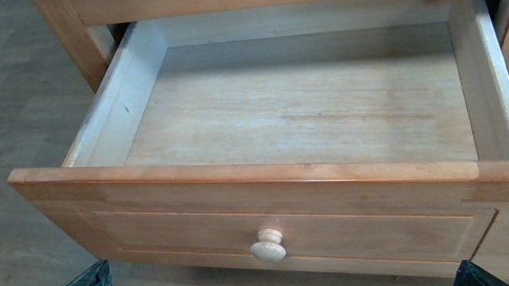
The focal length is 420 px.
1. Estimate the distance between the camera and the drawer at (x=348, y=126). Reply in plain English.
The distance from the camera to the drawer at (x=348, y=126) is 403 mm.
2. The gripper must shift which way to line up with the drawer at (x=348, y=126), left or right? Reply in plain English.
With the gripper as reference, the drawer at (x=348, y=126) sits to the right.
